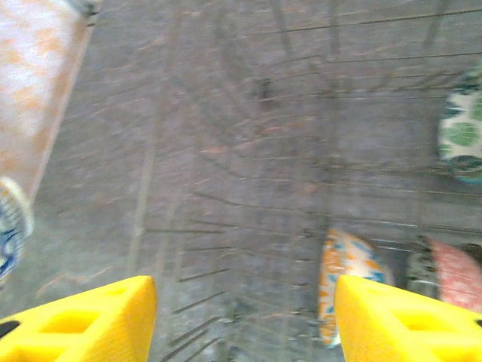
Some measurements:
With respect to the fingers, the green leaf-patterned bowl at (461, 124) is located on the right.
